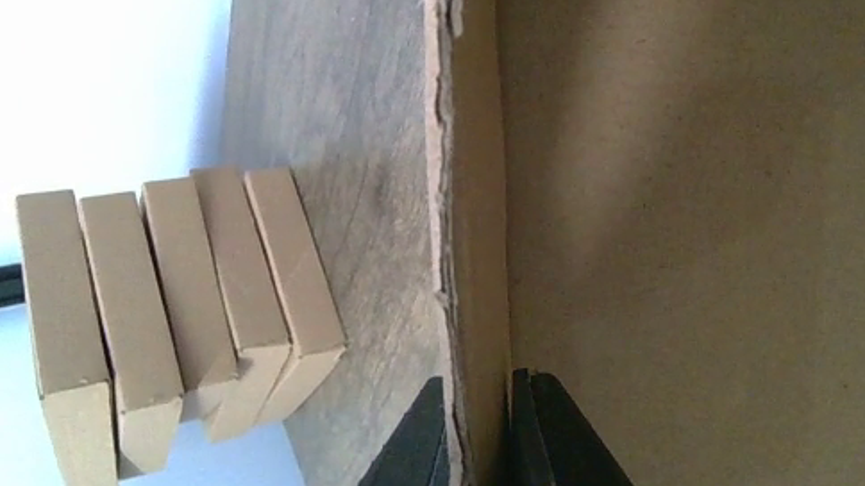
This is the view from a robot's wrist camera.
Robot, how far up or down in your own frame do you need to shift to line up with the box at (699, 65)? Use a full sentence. In the gripper's frame, the box at (699, 65) sits relative to its pointing line, up or down, at 1.2 inches up.
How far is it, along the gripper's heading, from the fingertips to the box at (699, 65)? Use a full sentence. The forward distance from the fingertips along the tool axis to the box at (699, 65) is 2.3 inches.
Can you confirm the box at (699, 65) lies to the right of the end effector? Yes.
